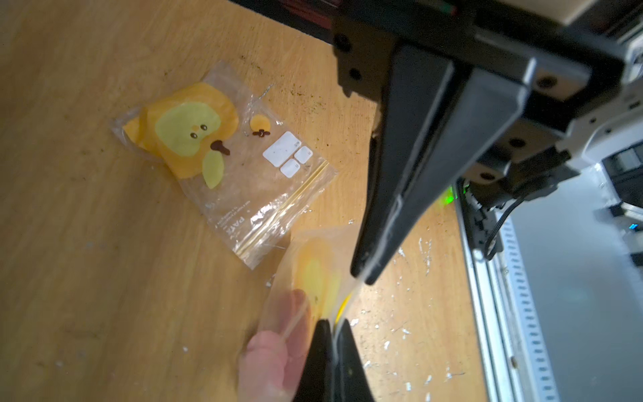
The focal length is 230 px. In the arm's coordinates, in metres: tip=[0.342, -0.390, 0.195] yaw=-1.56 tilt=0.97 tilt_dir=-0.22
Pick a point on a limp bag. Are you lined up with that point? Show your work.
Limp bag: pixel (246, 169)
Spot straight below the gripper: (278, 326)
Offset right in the image ~ -0.060 m
Offset up in the image ~ 0.172 m
Image right, in the arm's axes = (cos(yaw), sin(yaw)) = (cos(-1.56), sin(-1.56)) = (0.011, -1.000)
Image up, in the arm's axes = (-sin(yaw), cos(yaw)) = (1.000, 0.011)
Move = offset right * image right + offset up * image up = -0.060 * (0.011, -1.000) + 0.172 * (1.000, 0.011) = (0.171, 0.062) m
New position = tip + move = (0.342, -0.390) + (0.171, 0.062) = (0.513, -0.328) m
Length of the move = sqrt(0.171**2 + 0.062**2) = 0.182 m
Lined up (within 0.02 m)? 0.182 >= 0.02, so no
